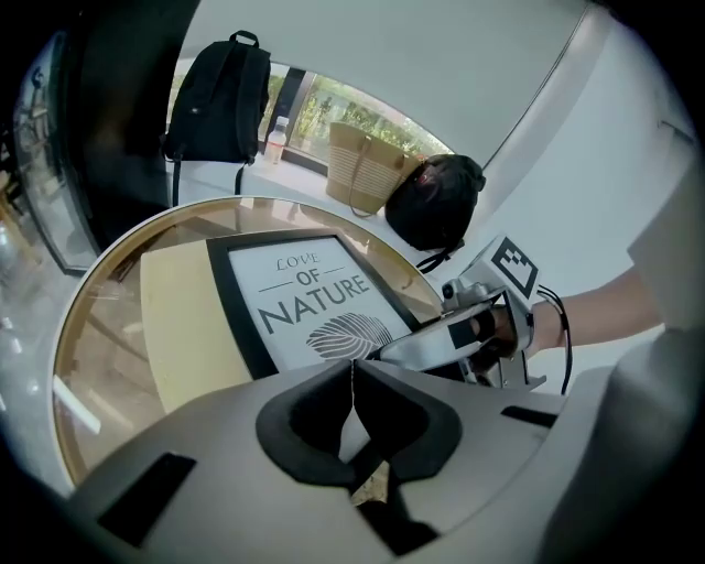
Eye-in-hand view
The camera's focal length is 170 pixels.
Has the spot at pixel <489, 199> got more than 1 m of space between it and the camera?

no

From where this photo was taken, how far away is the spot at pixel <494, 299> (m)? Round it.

It's about 0.14 m away.

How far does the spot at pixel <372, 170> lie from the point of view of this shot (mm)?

The camera is 526 mm from the spot at pixel <372, 170>.

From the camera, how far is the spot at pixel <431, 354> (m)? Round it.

Depth: 0.12 m.

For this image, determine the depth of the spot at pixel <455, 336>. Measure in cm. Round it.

The depth is 12 cm.

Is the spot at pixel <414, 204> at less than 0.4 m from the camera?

no

